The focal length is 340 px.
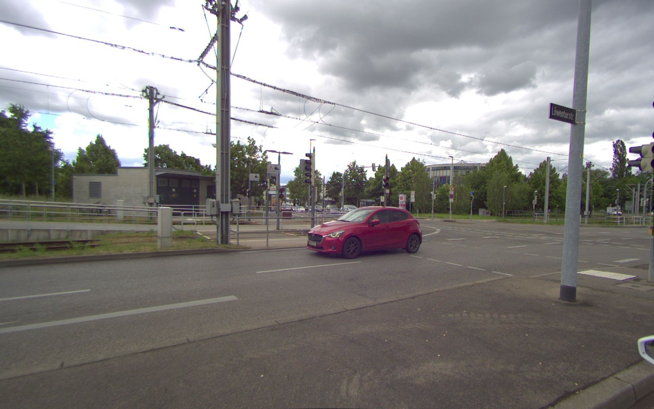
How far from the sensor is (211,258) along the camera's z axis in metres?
8.56

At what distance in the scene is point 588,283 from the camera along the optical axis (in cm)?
646

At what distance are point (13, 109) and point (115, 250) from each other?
25.1 meters

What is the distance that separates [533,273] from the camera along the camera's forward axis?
7.48 meters

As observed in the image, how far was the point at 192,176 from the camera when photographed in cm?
3125

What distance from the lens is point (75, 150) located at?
39933mm

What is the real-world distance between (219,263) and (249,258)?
0.92m

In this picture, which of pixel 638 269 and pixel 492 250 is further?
pixel 492 250

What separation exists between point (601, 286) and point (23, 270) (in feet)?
37.4

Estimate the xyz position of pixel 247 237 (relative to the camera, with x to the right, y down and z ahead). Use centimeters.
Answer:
(-335, 119, 1362)

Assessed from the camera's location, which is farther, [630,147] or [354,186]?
[354,186]

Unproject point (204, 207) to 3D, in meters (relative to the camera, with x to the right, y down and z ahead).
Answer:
(-4.10, 0.02, 11.00)

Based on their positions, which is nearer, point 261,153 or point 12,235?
point 12,235

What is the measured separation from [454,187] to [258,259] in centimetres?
5309

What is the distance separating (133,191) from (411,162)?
198 ft

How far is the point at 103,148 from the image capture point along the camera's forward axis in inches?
1650

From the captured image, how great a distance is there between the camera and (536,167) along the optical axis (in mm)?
67969

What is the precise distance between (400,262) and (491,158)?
68.3 m

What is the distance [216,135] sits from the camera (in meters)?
11.1

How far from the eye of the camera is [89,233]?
1385 cm

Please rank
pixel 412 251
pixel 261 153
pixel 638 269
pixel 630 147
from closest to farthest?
pixel 630 147, pixel 638 269, pixel 412 251, pixel 261 153

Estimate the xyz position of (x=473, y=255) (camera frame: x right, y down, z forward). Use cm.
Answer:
(440, 141, 1021)

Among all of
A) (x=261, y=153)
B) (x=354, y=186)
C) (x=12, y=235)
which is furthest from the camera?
(x=354, y=186)
